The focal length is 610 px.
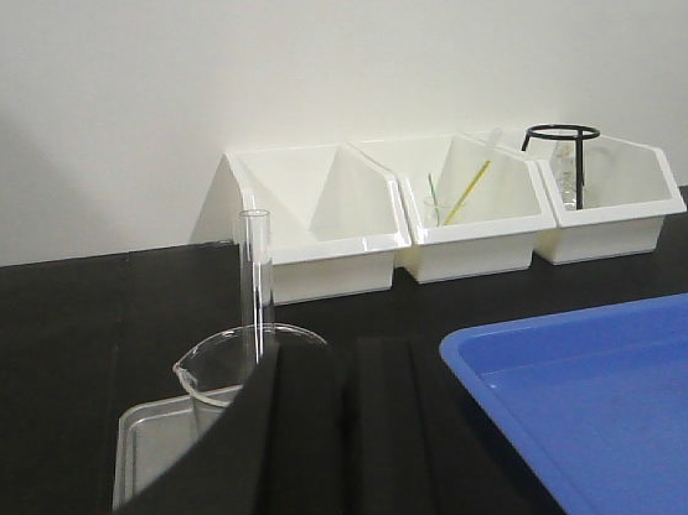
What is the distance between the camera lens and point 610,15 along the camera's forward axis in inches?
31.95

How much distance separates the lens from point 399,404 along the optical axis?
9.1cm

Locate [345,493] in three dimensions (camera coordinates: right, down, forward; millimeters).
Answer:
(0, 29, 76)

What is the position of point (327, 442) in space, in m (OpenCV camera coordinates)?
(-0.002, 0.025, 0.085)

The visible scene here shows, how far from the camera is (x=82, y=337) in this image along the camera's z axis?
0.547 metres

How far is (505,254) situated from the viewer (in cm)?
64.0

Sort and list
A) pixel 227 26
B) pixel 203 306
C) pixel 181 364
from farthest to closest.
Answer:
pixel 227 26
pixel 203 306
pixel 181 364

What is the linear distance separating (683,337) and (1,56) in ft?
2.321

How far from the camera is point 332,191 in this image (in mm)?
763

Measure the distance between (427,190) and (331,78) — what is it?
194mm

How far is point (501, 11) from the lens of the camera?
0.769 m

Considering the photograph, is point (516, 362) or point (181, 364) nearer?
point (181, 364)

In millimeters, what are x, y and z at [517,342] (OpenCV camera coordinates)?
(133, 65, 473)

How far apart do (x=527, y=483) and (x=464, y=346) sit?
117mm

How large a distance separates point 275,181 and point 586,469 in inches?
19.43

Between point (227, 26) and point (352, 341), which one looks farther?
point (227, 26)

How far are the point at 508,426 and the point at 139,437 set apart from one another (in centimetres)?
23.8

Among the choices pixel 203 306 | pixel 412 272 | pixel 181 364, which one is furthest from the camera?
pixel 412 272

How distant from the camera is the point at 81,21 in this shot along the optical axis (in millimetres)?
646

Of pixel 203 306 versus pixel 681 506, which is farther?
pixel 203 306

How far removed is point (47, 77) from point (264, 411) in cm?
68.2

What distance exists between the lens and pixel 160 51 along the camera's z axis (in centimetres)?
67.7

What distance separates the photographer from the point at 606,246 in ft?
2.210
